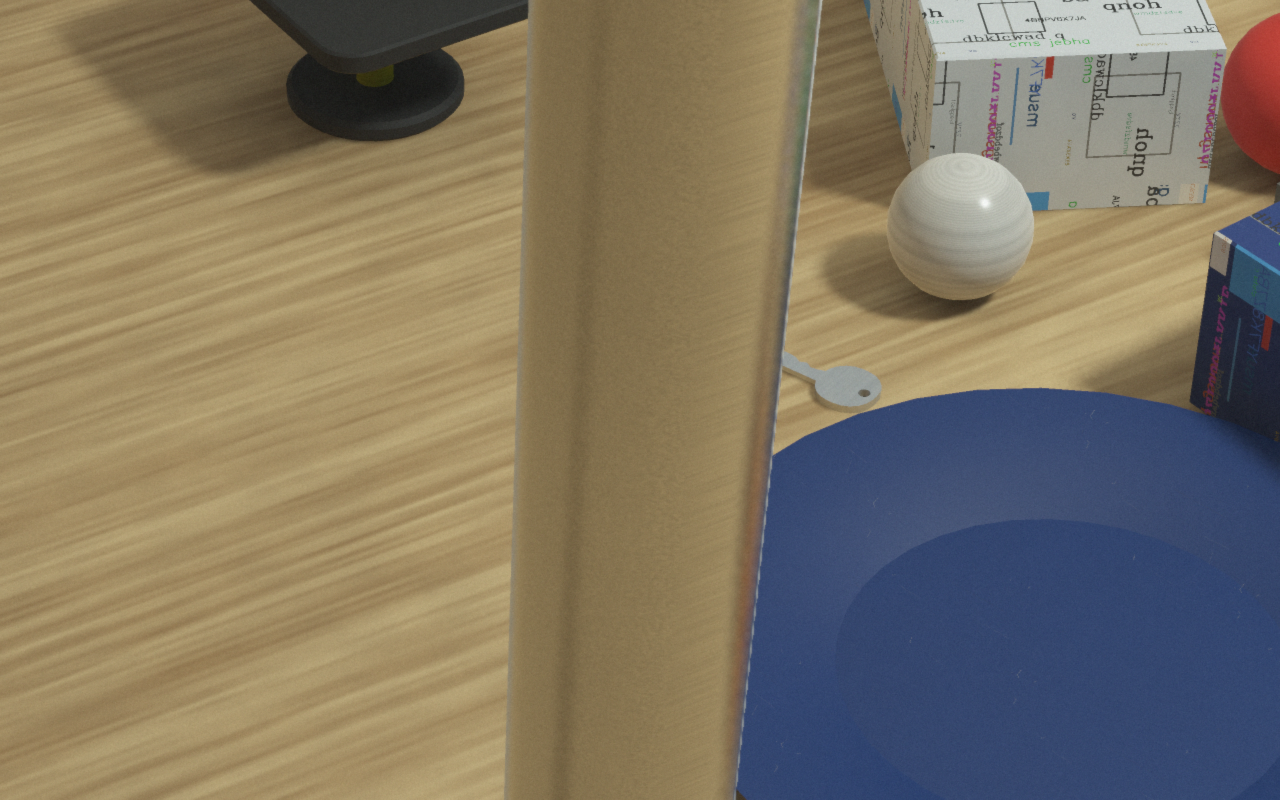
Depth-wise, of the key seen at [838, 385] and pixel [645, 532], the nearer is pixel [645, 532].
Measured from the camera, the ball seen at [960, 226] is 1.071 metres away.
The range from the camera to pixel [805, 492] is 1.002 metres.
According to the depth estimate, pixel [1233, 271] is 1.018 metres from the camera.
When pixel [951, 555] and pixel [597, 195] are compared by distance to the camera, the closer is pixel [597, 195].
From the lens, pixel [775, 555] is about 0.981 metres away.
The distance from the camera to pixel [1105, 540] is 1.000 metres.
